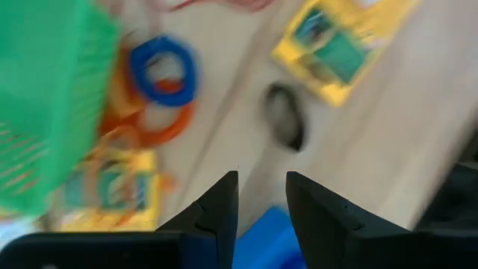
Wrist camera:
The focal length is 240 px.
How far in front of the tool tip does the green basket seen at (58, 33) sit along the approach axis, ignoring sideways offset, in centimeters?
For the fingertips to be even with the green basket, the arm must advance 7.2 centimetres.

Would you say the green basket is left or right of the gripper?
To reach the green basket, the hand has to go left.

Per the end effector's camera, does it need to go up or down to point at the green basket?
To point straight at the green basket, the robot's hand shifts in its camera picture up.

